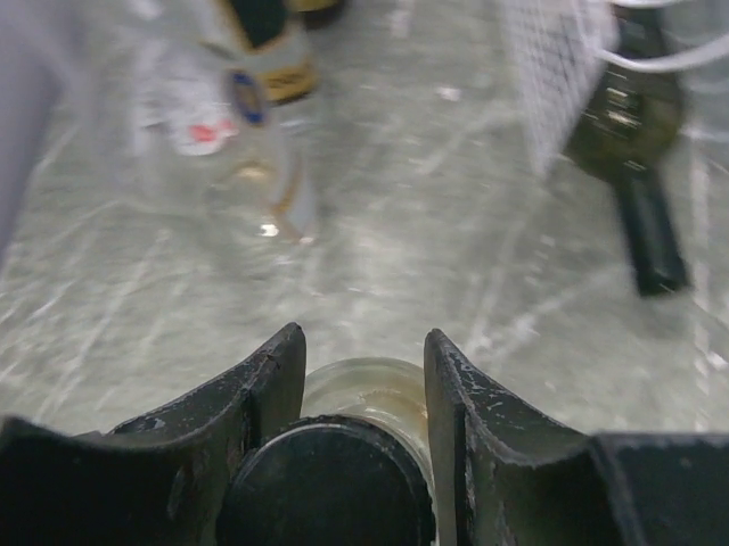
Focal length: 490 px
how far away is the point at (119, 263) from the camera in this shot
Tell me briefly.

I'd say 14.8 inches.

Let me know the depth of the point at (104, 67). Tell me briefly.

The point at (104, 67) sits about 16.7 inches away.

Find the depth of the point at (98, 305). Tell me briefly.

Approximately 14.5 inches.

